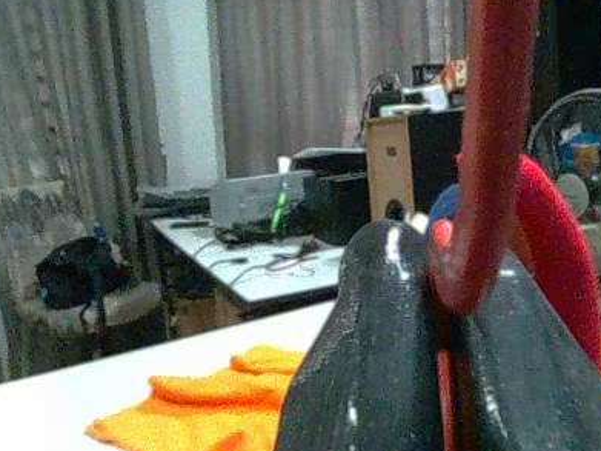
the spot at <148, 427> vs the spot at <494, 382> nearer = spot at <494, 382>
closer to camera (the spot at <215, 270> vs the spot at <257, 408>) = spot at <257, 408>
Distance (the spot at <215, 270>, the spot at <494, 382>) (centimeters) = 150
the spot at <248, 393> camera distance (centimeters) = 77
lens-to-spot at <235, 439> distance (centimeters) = 64
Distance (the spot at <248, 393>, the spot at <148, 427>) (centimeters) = 11
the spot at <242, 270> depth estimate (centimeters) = 151
